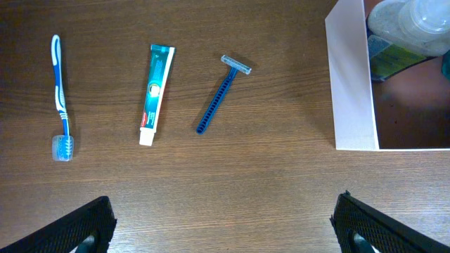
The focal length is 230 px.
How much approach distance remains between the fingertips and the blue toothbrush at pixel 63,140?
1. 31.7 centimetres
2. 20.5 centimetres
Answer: 2
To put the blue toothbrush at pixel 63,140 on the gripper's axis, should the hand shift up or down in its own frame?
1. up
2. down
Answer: 2
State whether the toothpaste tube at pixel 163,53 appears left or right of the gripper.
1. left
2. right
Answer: 1
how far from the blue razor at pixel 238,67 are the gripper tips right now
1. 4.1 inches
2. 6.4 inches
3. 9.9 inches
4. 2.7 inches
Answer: 3
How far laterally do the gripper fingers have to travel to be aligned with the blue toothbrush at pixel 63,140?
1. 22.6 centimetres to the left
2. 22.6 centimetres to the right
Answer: 1
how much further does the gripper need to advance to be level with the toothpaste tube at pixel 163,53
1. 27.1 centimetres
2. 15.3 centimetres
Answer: 1
